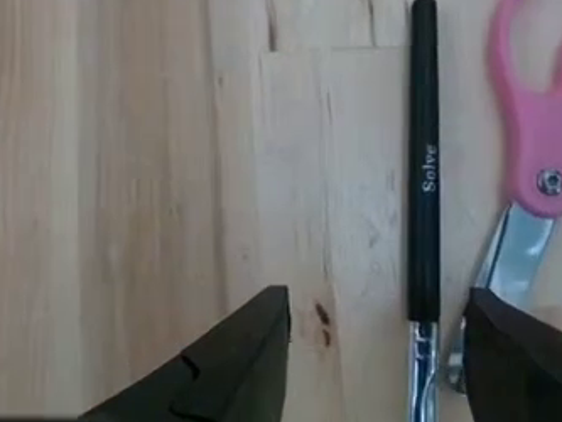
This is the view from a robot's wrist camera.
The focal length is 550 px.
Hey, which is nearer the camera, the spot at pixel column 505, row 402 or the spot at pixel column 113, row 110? The spot at pixel column 505, row 402
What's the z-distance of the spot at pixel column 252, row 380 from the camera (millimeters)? 73 millimetres
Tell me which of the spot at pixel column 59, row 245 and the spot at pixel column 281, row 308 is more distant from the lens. The spot at pixel column 59, row 245
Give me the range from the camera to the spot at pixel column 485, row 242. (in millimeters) 134 millimetres
